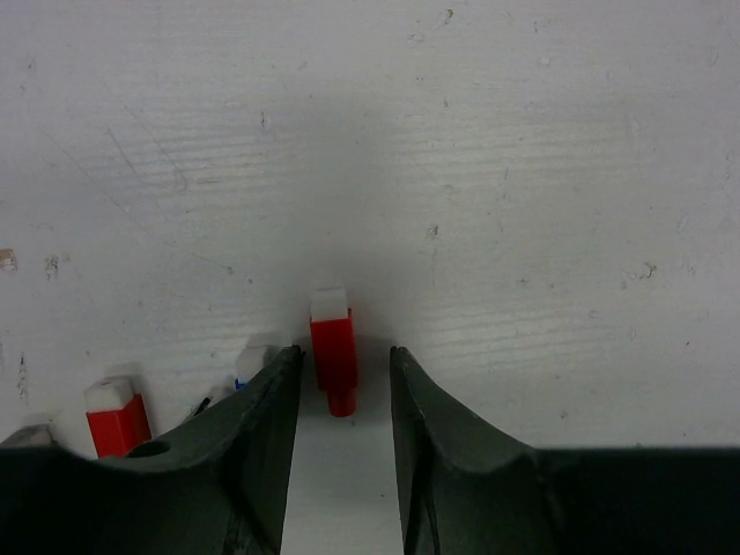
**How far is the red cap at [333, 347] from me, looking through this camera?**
~13.9 cm

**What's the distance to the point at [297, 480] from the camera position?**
~16.2 cm

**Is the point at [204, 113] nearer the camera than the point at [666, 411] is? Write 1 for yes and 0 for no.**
1

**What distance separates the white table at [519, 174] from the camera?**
~14.0 cm

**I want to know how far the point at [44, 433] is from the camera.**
~15.0 cm

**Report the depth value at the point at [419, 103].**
~13.4 cm

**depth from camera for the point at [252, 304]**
~14.6 cm

